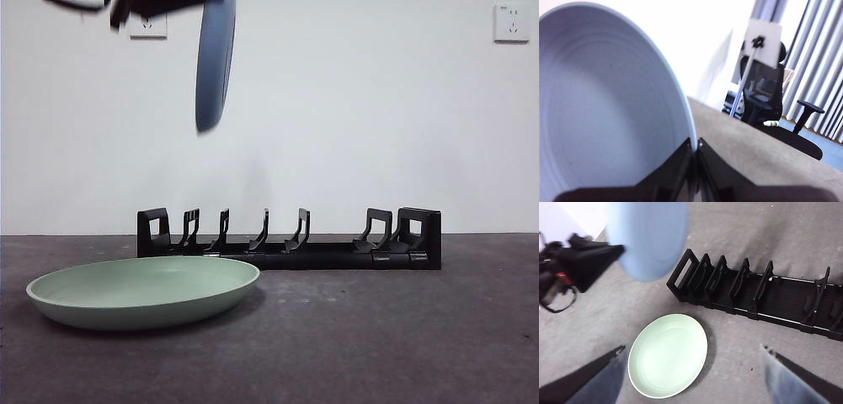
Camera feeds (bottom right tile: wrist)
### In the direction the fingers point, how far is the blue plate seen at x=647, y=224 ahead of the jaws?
Approximately 11.0 inches.

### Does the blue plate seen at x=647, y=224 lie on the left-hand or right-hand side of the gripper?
left

